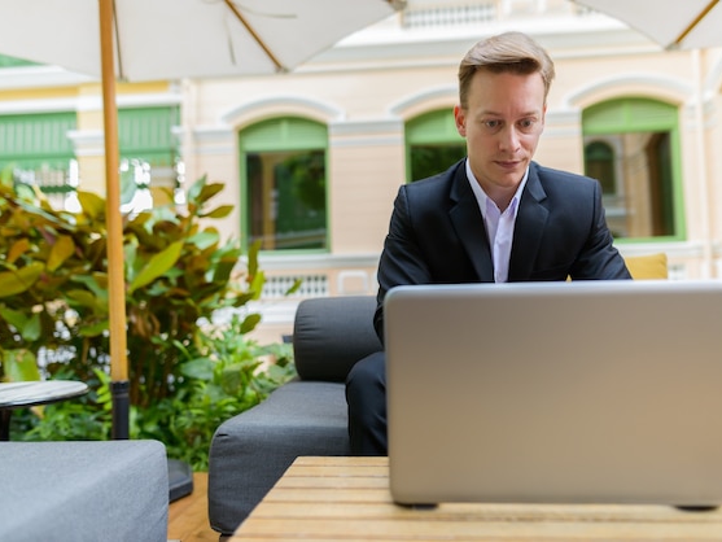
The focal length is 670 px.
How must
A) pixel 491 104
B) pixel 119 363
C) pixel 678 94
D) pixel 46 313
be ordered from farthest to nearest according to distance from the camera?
pixel 678 94, pixel 46 313, pixel 119 363, pixel 491 104

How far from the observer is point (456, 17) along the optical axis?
24.2 ft

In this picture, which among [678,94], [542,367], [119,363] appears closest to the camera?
[542,367]

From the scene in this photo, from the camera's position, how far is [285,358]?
3033mm

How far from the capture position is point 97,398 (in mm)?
3014

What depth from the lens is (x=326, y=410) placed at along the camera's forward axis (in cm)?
195

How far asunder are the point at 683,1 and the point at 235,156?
17.4ft

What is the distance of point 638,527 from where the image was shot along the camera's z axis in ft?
2.43

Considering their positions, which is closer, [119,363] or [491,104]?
[491,104]

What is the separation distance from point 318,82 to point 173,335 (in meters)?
4.87

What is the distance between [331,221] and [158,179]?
1928 millimetres

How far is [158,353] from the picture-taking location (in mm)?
3032

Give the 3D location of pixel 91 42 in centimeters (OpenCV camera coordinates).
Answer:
(-105, -89, 266)

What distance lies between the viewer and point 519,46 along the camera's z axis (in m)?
1.22

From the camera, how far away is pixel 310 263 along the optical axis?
7173 millimetres

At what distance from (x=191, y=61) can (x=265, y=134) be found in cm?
459

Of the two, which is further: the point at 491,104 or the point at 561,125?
the point at 561,125

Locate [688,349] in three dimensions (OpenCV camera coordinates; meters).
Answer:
(0.37, 0.09, 0.75)

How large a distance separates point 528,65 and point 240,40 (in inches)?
75.1

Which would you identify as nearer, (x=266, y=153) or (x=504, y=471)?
(x=504, y=471)

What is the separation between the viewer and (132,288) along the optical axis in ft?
8.67

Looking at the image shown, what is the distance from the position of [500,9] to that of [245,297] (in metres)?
5.60

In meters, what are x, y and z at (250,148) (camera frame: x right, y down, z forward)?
(-1.20, -1.33, 7.37)
